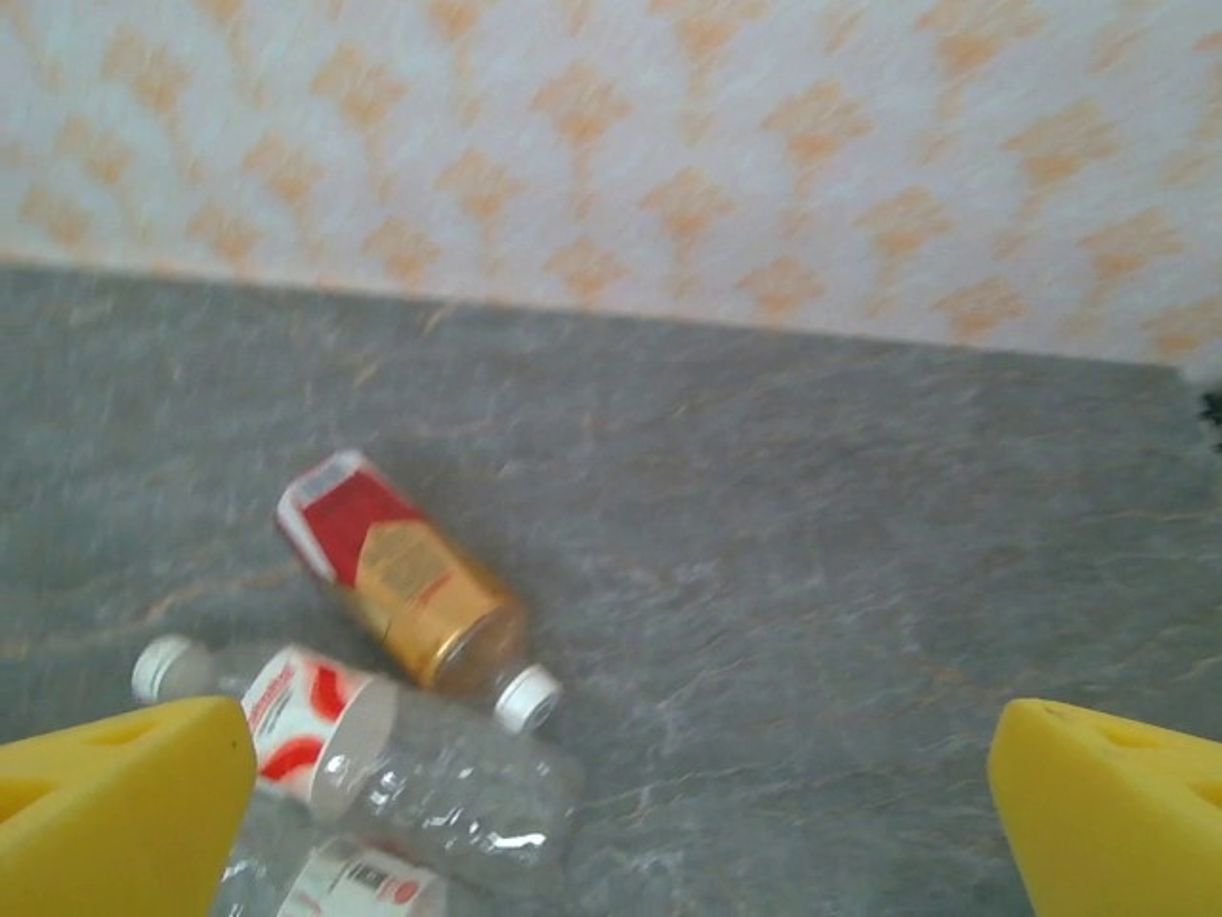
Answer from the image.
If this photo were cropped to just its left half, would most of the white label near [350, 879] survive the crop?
Yes
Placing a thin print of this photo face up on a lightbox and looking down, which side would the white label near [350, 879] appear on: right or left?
Left
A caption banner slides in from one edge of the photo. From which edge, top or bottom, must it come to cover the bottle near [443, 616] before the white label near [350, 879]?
Top
